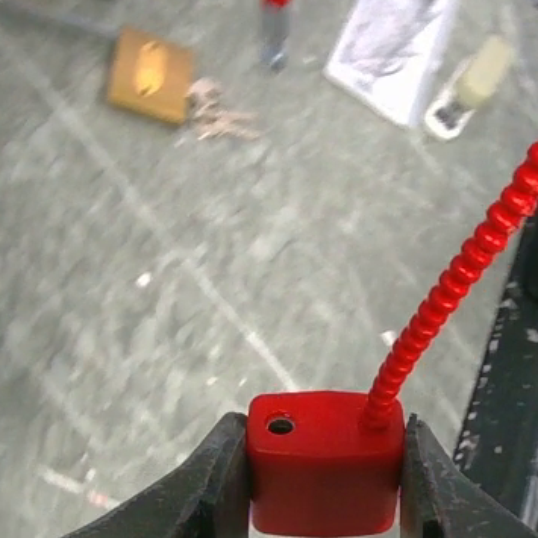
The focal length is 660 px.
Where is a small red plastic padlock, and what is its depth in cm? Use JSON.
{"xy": [323, 459], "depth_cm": 13.0}
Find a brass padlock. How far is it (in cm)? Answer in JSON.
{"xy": [150, 70], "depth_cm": 39.6}
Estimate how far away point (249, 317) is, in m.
0.395
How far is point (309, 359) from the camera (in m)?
0.406
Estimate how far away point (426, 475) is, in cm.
10.7
